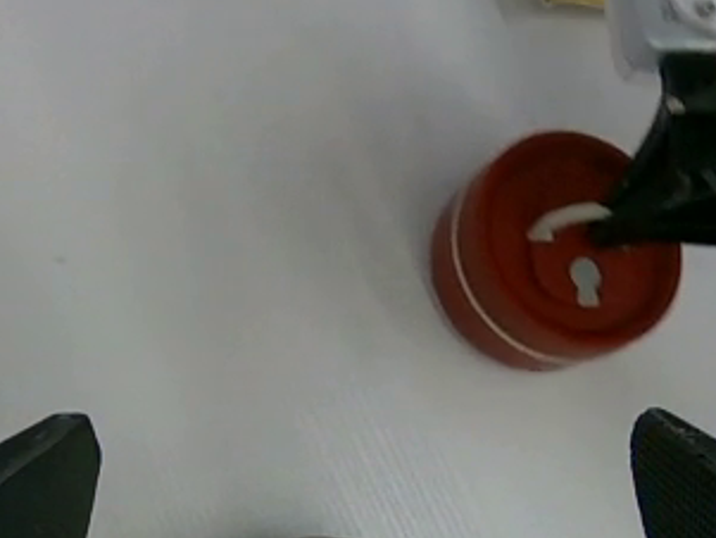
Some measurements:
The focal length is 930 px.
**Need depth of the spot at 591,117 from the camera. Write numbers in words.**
Fifty-seven centimetres

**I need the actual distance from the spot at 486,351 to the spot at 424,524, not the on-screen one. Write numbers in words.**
Ten centimetres

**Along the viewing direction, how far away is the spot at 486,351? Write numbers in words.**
Forty-nine centimetres

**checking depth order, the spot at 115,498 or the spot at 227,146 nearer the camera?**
The spot at 115,498

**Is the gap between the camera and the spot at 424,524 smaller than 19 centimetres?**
No

